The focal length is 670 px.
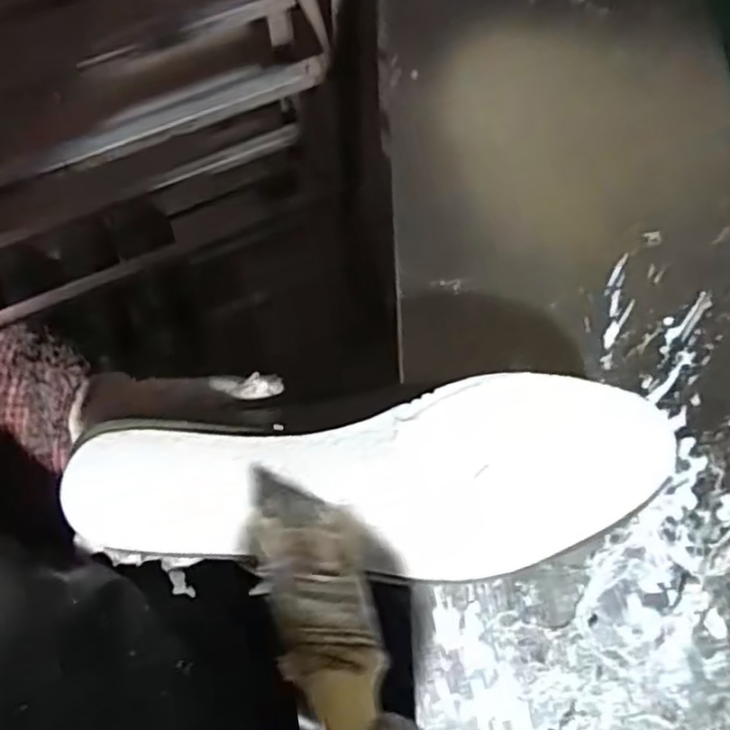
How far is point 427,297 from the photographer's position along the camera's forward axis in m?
0.378

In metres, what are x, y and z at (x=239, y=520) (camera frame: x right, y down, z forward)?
(-0.053, 0.066, 0.284)

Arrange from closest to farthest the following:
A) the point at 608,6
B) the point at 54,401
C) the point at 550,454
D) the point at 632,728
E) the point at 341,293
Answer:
1. the point at 550,454
2. the point at 632,728
3. the point at 54,401
4. the point at 608,6
5. the point at 341,293

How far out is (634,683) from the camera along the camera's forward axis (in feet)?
1.045

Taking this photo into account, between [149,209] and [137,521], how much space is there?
89.6 cm

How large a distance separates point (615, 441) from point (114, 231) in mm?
1001

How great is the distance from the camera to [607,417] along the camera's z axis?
28.3cm

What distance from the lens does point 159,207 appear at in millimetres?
1096

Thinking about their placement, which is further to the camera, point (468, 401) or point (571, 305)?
point (571, 305)

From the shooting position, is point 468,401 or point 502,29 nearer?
point 468,401

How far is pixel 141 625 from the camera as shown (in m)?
0.329

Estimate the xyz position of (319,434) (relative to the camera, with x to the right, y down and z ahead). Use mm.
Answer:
(-19, 30, 285)

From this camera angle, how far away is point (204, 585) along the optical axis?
0.361 meters

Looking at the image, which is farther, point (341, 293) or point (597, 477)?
point (341, 293)

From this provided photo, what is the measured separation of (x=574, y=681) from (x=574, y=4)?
0.415m

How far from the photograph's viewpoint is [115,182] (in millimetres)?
844

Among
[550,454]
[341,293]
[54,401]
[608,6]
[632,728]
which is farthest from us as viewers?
[341,293]

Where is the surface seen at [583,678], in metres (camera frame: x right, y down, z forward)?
(0.104, 0.149, 0.318)

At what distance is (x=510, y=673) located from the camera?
318mm

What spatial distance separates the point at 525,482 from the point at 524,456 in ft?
0.035

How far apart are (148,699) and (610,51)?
46.8 cm

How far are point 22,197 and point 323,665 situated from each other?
0.775m

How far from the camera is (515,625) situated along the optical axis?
325 millimetres
